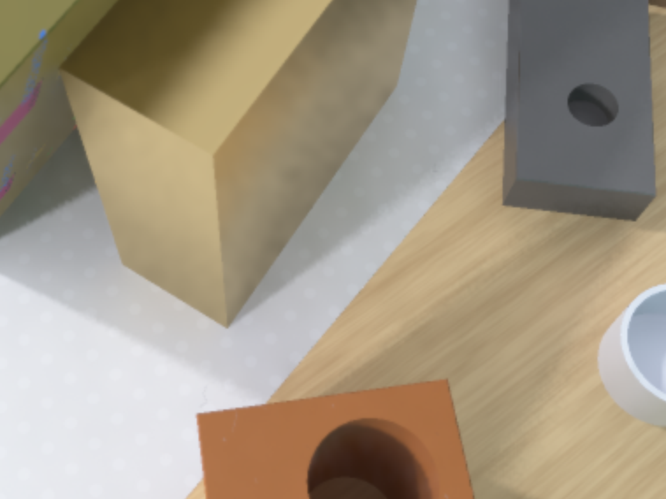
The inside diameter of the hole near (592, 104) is 2 cm.
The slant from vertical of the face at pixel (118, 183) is 0 degrees.
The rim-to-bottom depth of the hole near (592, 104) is 1 cm.
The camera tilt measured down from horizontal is 65 degrees.
